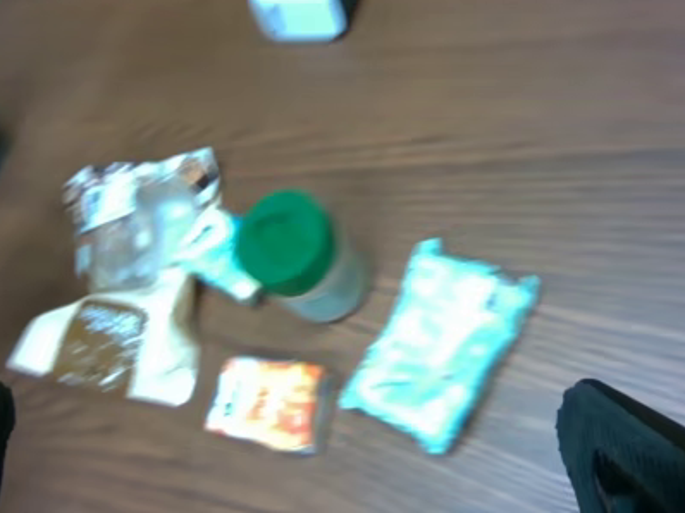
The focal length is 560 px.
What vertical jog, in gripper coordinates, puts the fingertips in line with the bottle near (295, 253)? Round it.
down 0.10 metres
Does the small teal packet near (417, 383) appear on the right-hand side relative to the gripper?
yes
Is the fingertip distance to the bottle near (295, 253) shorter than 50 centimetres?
yes
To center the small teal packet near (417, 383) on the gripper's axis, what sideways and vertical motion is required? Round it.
right 0.07 metres, down 0.16 metres
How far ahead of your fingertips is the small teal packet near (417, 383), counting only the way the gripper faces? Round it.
approx. 0.18 metres
